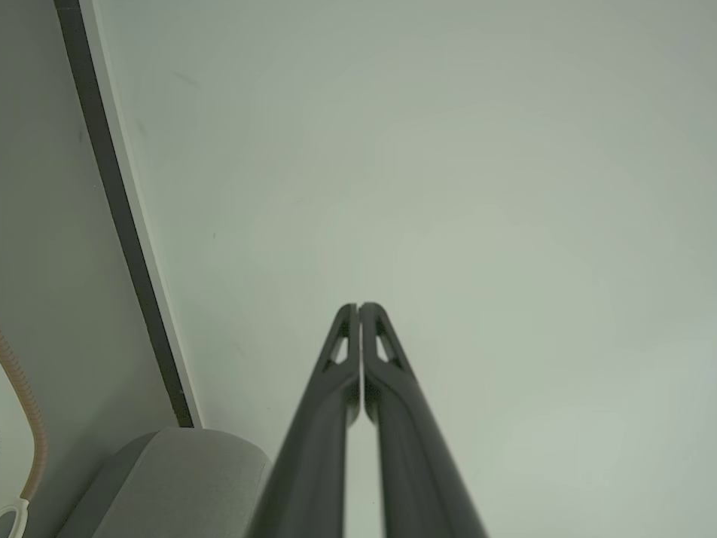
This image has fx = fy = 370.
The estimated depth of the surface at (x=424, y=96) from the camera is 62cm.
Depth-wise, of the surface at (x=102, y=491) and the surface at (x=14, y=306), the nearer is the surface at (x=14, y=306).
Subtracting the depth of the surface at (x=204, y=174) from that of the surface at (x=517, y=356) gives 17cm.
